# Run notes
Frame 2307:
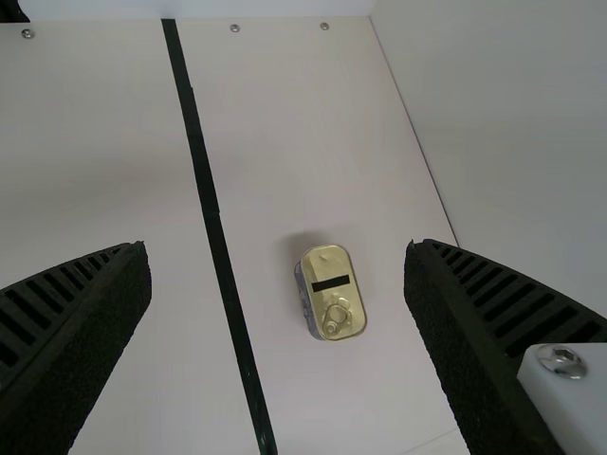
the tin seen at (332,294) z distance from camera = 39.6cm
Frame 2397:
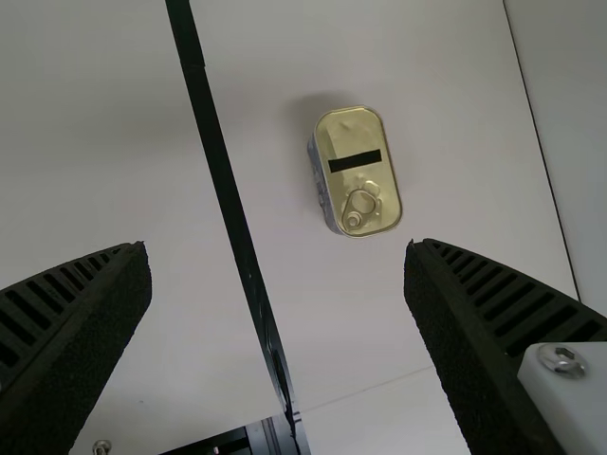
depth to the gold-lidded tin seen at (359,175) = 29.2cm
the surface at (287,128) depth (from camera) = 32.9cm
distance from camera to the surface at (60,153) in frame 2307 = 41.8cm
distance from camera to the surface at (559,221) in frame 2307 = 37.2cm
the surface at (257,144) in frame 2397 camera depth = 32.4cm
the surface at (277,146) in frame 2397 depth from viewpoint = 32.7cm
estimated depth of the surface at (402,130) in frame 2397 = 34.8cm
